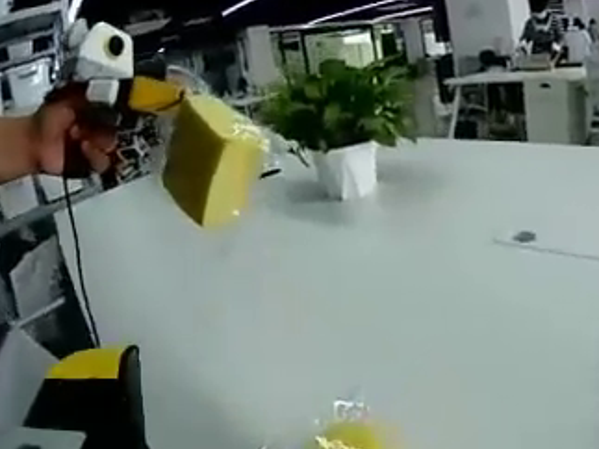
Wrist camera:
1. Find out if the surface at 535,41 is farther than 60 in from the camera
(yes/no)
Yes
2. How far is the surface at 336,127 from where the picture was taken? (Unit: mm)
814 mm
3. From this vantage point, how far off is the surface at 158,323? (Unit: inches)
23.2 in
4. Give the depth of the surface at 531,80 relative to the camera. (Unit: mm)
2593 mm
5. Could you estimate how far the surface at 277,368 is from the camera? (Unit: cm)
44.8 cm
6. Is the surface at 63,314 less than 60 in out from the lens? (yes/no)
Yes
